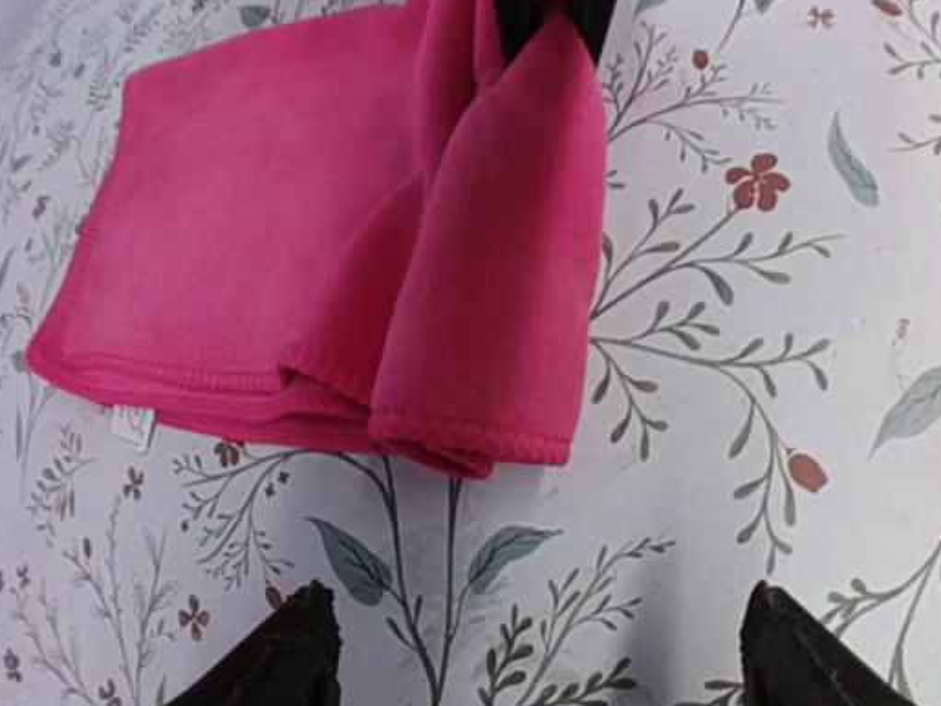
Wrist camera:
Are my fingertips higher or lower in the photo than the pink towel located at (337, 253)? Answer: lower
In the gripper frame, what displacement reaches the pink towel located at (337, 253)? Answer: 5.9 cm to the left, 2.6 cm up, 10.2 cm forward
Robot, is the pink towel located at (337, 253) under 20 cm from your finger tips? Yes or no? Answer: yes
